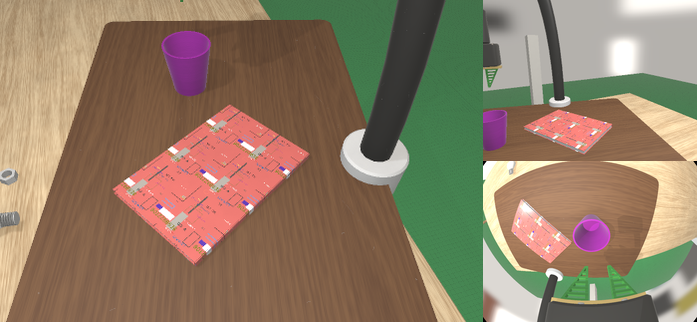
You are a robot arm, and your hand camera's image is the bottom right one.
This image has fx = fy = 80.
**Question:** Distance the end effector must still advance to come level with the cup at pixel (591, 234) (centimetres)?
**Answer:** Still 13.0 cm.

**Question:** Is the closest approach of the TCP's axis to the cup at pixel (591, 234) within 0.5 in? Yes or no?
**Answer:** No.

